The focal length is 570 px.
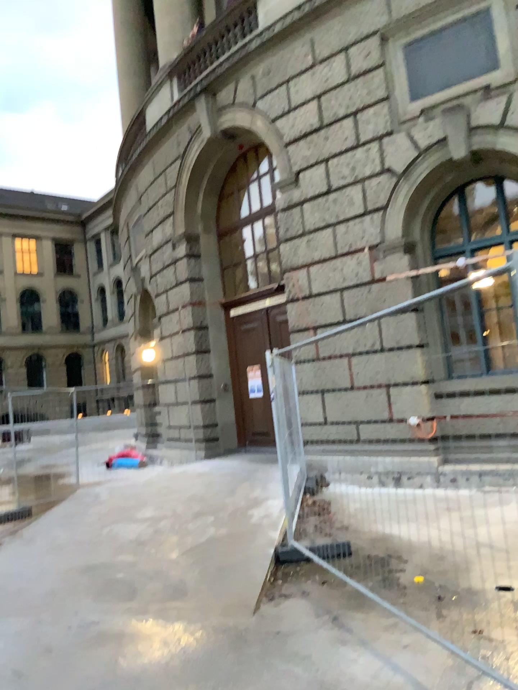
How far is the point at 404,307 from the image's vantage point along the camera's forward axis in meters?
3.18

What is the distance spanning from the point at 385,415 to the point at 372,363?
347 millimetres

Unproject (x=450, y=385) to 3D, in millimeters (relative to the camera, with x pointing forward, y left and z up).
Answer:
(2773, -932, -232)

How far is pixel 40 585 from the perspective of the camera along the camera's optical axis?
4.68 meters

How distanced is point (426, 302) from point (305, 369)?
2.01m

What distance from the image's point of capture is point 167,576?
4.77m

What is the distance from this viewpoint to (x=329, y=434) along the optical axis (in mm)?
4367

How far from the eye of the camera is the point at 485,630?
3.07 meters

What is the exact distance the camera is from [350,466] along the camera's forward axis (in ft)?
13.1

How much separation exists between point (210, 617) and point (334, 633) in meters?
0.90

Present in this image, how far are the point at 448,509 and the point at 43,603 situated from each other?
3147mm

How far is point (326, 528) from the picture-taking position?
180 inches

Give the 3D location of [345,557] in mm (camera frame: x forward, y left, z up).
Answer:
(4227, -645, -1627)

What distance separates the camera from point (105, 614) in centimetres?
410

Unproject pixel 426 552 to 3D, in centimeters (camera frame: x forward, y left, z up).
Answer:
(313, -92, -118)

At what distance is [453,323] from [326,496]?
7.42 feet

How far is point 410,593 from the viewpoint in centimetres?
328
